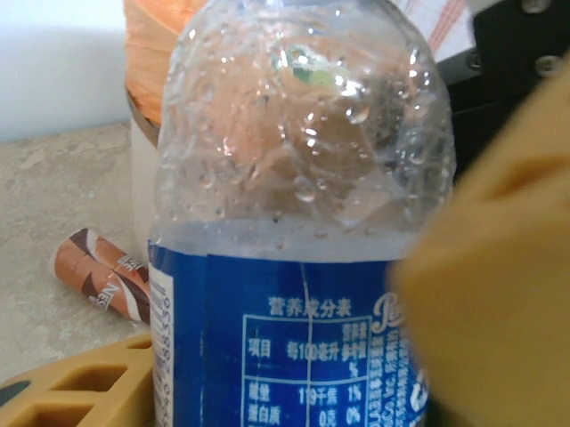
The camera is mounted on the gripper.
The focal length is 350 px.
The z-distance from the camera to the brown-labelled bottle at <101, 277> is 14 inches.
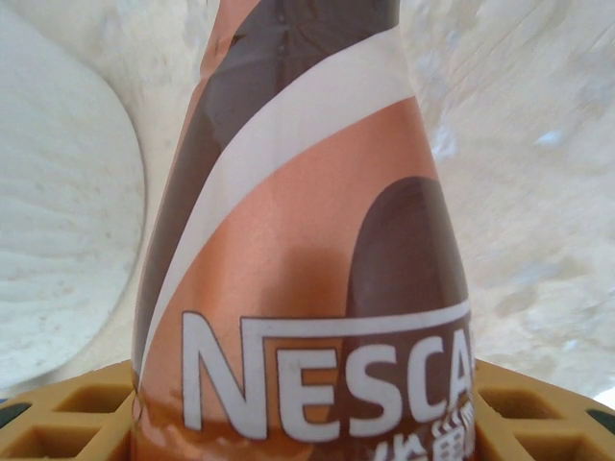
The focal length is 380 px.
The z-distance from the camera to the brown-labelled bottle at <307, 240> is 2 inches.
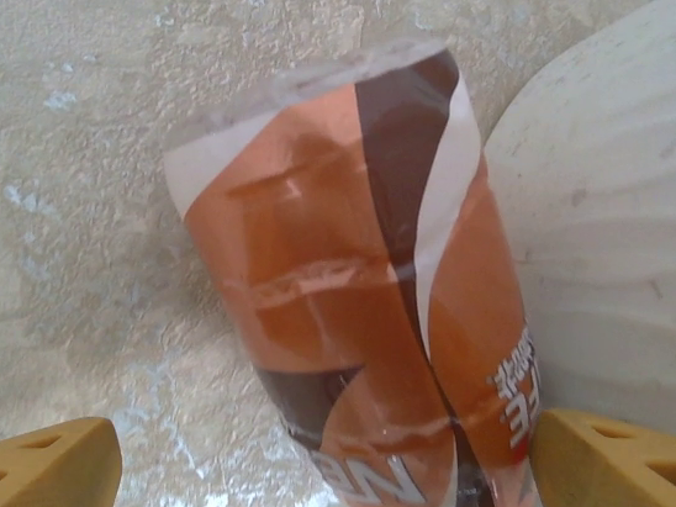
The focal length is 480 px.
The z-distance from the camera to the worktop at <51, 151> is 4 inches.
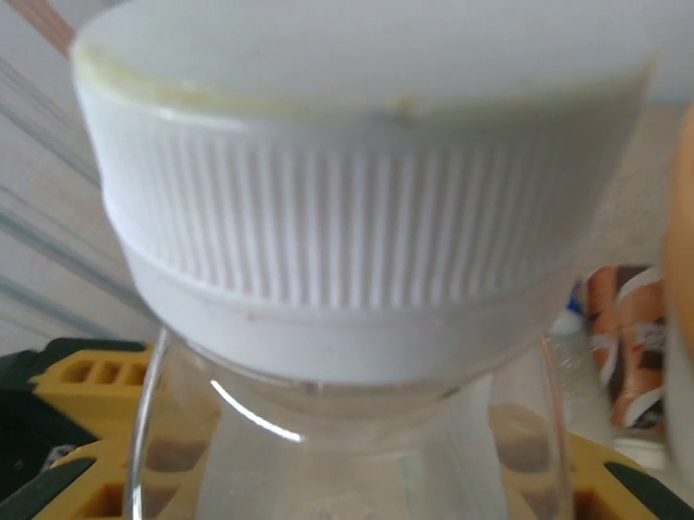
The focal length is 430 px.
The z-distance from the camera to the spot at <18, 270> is 22 inches.
